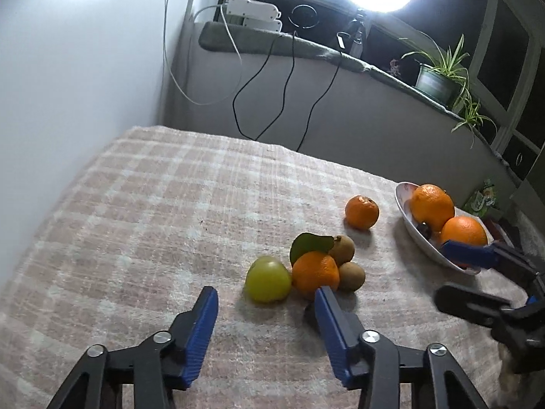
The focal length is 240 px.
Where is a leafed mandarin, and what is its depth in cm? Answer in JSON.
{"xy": [315, 273], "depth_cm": 16.2}
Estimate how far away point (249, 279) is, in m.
0.159
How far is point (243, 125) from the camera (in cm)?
57.1
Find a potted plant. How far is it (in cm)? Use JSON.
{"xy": [439, 76], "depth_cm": 48.3}
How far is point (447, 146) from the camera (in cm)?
60.4
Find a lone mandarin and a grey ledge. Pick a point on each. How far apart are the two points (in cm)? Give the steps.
Lone mandarin: at (361, 213), depth: about 24.0 cm
Grey ledge: at (310, 48), depth: about 44.0 cm
Offset in the image plane: about 41.9 cm
Depth offset = 44.0 - 24.0 = 20.0 cm
Straight-line distance = sqrt(offset in the image plane^2 + depth offset^2) = sqrt(41.9^2 + 20.0^2) = 46.4 cm
